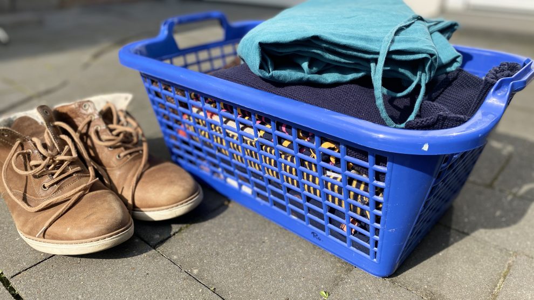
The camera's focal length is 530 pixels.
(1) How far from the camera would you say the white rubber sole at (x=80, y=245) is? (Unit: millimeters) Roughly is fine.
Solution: 707 millimeters
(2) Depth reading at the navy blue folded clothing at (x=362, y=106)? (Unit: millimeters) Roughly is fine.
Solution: 683 millimeters
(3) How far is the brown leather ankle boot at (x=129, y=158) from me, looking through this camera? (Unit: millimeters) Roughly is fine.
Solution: 827 millimeters
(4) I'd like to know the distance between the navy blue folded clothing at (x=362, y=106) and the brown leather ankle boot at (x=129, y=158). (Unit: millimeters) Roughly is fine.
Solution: 376 millimeters
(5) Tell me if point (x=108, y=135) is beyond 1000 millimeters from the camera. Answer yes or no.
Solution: no
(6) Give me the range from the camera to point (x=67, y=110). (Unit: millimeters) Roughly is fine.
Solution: 840 millimeters
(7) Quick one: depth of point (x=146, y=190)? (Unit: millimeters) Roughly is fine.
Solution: 797 millimeters
